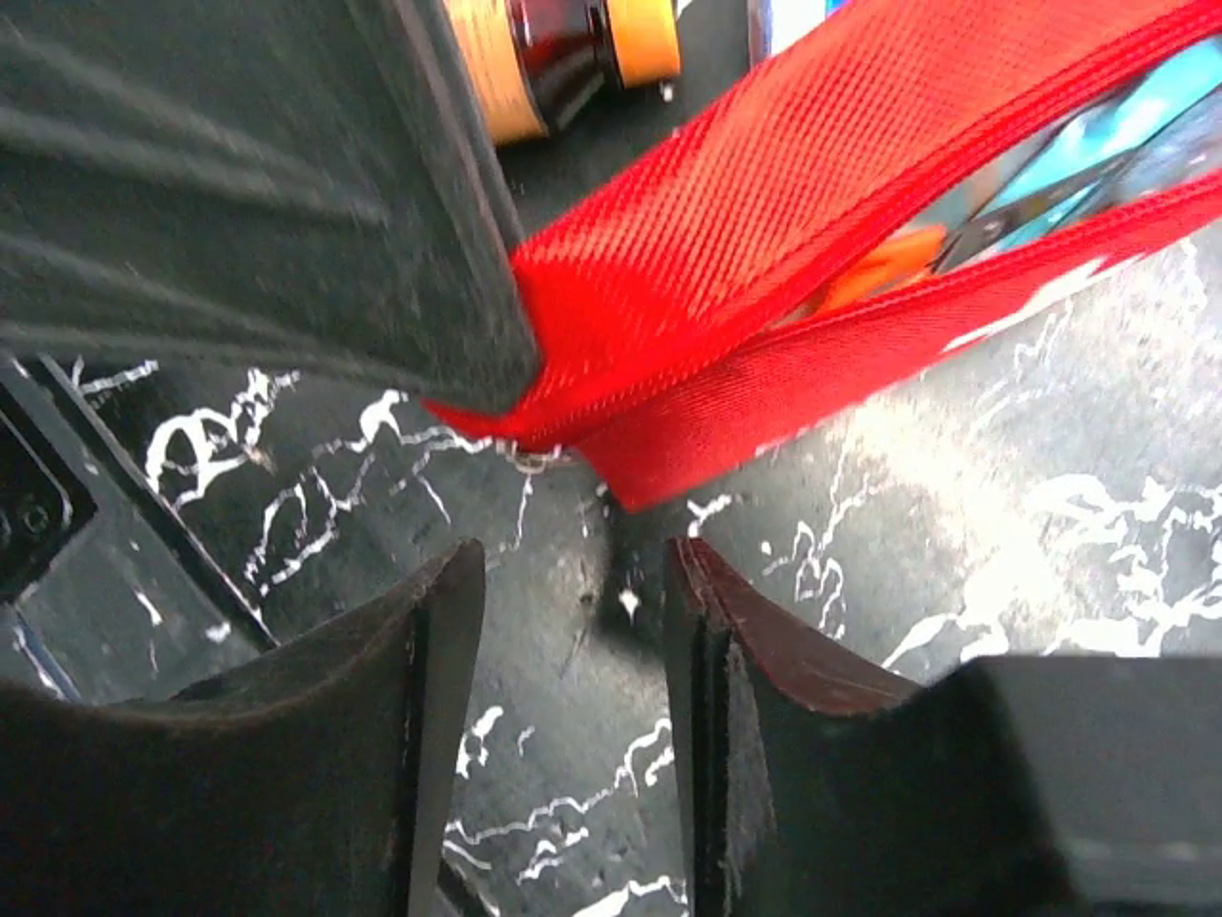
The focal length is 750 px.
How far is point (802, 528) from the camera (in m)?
0.214
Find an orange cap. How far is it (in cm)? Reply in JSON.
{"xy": [646, 67], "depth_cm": 19.8}
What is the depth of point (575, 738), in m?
0.225
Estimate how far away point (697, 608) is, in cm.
10.9
